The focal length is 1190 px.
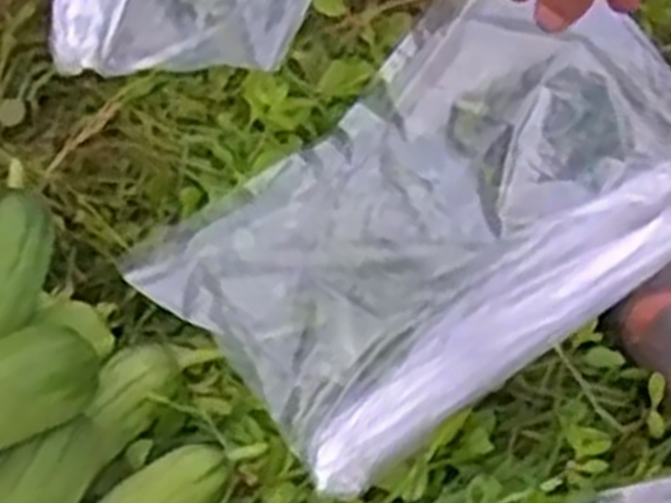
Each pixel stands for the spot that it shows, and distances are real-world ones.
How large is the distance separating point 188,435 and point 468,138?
27.8 centimetres

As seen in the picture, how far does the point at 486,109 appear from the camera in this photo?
830 millimetres

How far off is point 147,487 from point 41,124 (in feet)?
1.045

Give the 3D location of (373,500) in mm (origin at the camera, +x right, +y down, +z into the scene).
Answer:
(25, 153, 740)

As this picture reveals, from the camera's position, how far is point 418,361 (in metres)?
0.725

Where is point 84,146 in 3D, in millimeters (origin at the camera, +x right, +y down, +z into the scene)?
(-184, -79, 900)

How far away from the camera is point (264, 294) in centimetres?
80.2

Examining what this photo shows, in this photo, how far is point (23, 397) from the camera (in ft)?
2.216

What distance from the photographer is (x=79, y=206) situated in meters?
0.878

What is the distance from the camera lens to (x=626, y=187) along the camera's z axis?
2.613ft

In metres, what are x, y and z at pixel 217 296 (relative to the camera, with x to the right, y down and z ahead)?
(-0.076, 0.029, 0.792)

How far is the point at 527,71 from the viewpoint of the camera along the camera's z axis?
824mm

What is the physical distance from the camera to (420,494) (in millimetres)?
740

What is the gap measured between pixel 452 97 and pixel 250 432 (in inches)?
10.68

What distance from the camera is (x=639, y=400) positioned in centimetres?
77.9

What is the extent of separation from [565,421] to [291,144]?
0.283 m
